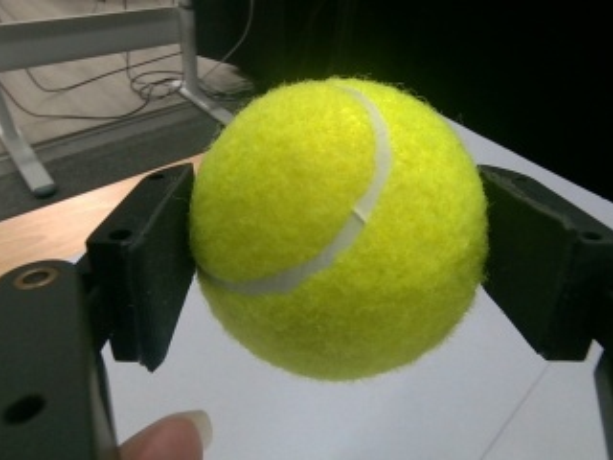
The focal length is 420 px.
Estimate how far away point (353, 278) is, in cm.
7.9
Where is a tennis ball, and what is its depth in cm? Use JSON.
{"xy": [338, 223], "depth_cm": 7.9}
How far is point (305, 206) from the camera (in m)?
0.080
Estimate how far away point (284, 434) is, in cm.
24.1
